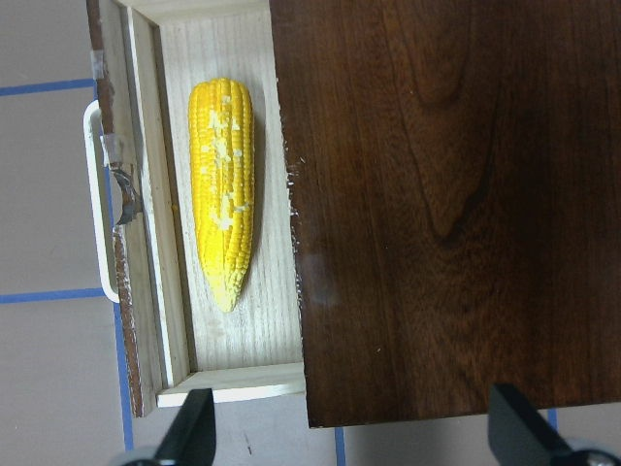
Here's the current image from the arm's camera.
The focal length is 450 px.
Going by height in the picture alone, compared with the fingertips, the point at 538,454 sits lower.
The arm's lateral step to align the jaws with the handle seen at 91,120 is 0.19m to the left.
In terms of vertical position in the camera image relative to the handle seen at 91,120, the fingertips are further down.
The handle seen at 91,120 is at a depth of 0.36m.
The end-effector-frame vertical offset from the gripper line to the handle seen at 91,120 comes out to 0.13m up.
